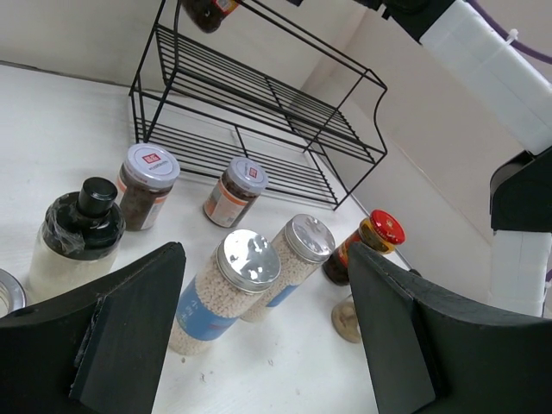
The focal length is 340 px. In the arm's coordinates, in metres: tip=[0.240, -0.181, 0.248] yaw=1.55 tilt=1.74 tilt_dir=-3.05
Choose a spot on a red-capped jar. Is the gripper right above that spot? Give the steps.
Red-capped jar: at (380, 232)
Going straight down, the gripper lands: below the image
Error right in the image: about 0.255 m
Error up in the image: about 0.260 m
Image right, in the arm's axes = (cos(yaw), sin(yaw)) = (cos(1.55), sin(1.55)) = (0.021, 1.000)
Image up, in the arm's axes = (-sin(yaw), cos(yaw)) = (-1.000, 0.021)
Move = error right * image right + error up * image up = 0.255 * (0.021, 1.000) + 0.260 * (-1.000, 0.021) = (-0.255, 0.260) m
Target = tip + move = (0.240, -0.181) + (-0.255, 0.260) = (-0.015, 0.079) m
Distance to move = sqrt((-0.255)^2 + 0.260^2) = 0.364 m
Lined up (within 0.02 m)? 0.364 >= 0.02, so no
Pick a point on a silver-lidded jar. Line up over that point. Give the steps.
Silver-lidded jar: at (304, 245)
Going straight down, the gripper lands: below the image
Error right in the image: about 0.097 m
Error up in the image: about 0.136 m
Image right, in the arm's axes = (cos(yaw), sin(yaw)) = (cos(1.55), sin(1.55)) = (0.021, 1.000)
Image up, in the arm's axes = (-sin(yaw), cos(yaw)) = (-1.000, 0.021)
Move = error right * image right + error up * image up = 0.097 * (0.021, 1.000) + 0.136 * (-1.000, 0.021) = (-0.134, 0.100) m
Target = tip + move = (0.240, -0.181) + (-0.134, 0.100) = (0.106, -0.081) m
Distance to move = sqrt((-0.134)^2 + 0.100^2) = 0.167 m
Lined up already (within 0.02 m)? 0.167 >= 0.02, so no
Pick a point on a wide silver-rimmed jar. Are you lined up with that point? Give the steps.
Wide silver-rimmed jar: at (242, 267)
Going straight down, the gripper lands: below the image
Error right in the image: about 0.032 m
Error up in the image: about 0.076 m
Image right, in the arm's axes = (cos(yaw), sin(yaw)) = (cos(1.55), sin(1.55)) = (0.021, 1.000)
Image up, in the arm's axes = (-sin(yaw), cos(yaw)) = (-1.000, 0.021)
Move = error right * image right + error up * image up = 0.032 * (0.021, 1.000) + 0.076 * (-1.000, 0.021) = (-0.075, 0.034) m
Target = tip + move = (0.240, -0.181) + (-0.075, 0.034) = (0.165, -0.147) m
Distance to move = sqrt((-0.075)^2 + 0.034^2) = 0.082 m
Lined up (within 0.02 m)? 0.082 >= 0.02, so no
